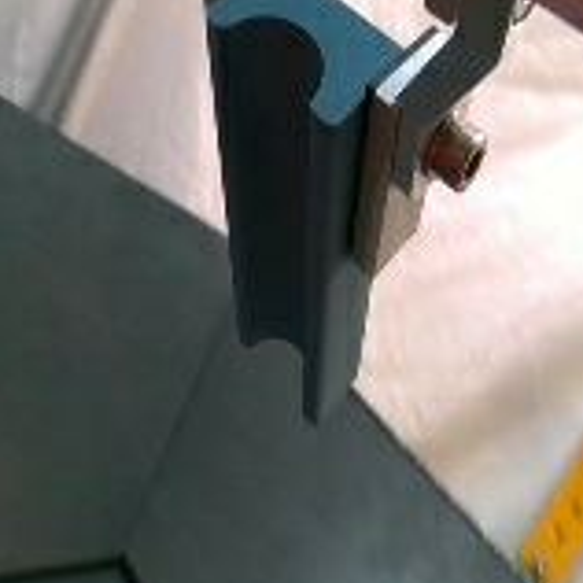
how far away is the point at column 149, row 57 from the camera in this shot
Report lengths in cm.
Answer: 80 cm or so.
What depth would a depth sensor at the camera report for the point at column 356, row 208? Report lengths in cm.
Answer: The depth is 13 cm.
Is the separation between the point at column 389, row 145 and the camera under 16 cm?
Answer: yes
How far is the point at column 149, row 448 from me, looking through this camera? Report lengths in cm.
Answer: 41 cm or so.
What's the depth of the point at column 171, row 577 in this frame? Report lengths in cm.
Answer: I'd say 38 cm.
